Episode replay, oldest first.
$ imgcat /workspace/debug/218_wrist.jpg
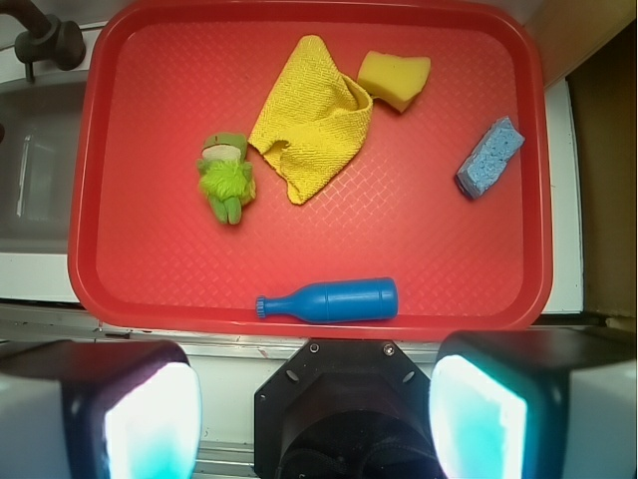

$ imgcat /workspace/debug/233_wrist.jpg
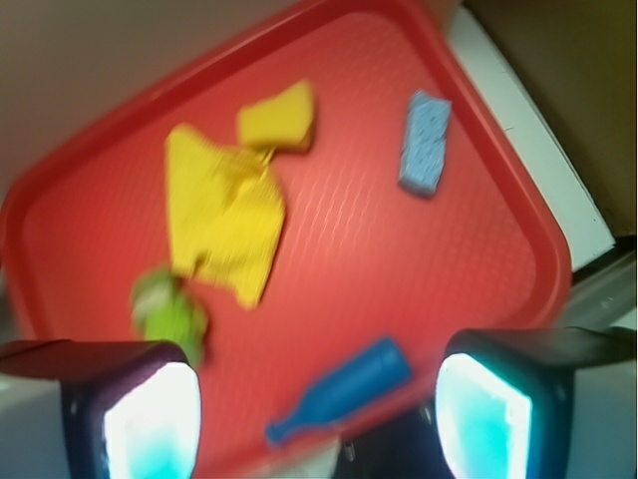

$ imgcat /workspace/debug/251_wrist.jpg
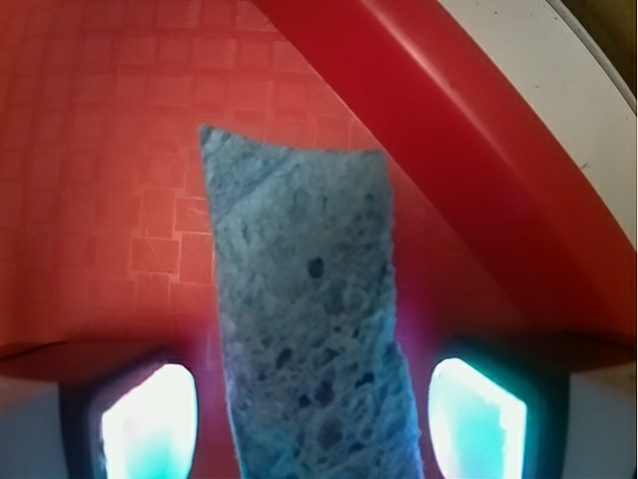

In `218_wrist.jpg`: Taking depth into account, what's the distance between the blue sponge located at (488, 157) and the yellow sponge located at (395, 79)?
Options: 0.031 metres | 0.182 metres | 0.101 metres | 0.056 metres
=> 0.101 metres
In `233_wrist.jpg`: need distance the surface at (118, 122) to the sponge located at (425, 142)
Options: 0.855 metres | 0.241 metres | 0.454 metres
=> 0.241 metres
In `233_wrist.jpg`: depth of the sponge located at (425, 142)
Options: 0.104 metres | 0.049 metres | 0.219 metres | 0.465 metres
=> 0.219 metres
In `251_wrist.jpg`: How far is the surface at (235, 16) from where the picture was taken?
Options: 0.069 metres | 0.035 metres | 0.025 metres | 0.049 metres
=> 0.069 metres
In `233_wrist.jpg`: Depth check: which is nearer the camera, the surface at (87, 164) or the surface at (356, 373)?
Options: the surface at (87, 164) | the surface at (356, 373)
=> the surface at (356, 373)
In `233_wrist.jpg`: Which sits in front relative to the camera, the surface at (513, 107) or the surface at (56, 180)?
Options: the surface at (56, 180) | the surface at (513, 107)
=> the surface at (513, 107)
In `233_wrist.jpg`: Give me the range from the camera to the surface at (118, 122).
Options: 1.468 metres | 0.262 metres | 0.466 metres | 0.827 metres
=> 0.262 metres
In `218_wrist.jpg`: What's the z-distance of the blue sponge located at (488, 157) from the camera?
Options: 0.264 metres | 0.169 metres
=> 0.264 metres
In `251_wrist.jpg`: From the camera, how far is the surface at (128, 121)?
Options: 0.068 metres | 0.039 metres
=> 0.068 metres
